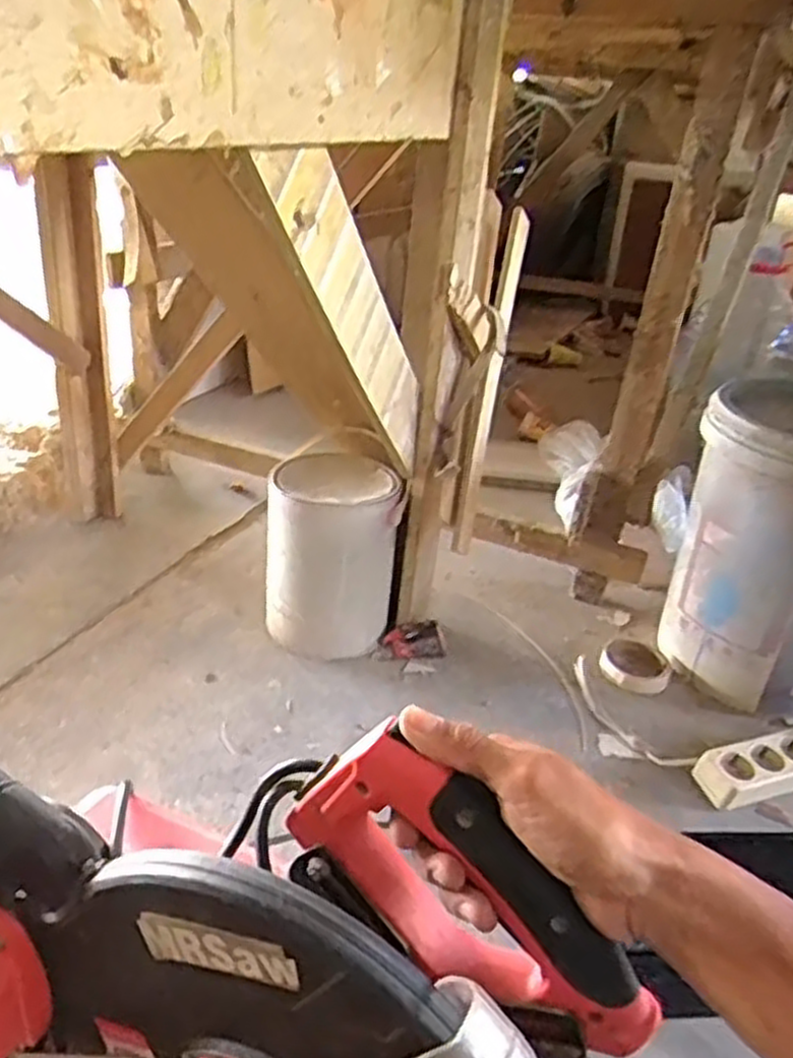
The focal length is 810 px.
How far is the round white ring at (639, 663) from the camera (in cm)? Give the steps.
Endpoints: (601, 651), (668, 685)
Actual size: about 10.5 cm
Size in pixels = sqrt((668 - 601)^2 + (685 - 651)^2) = 75 px
Depth = focal length * actual size / size in pixels = 810 * 10.5 / 75 = 113.4 cm
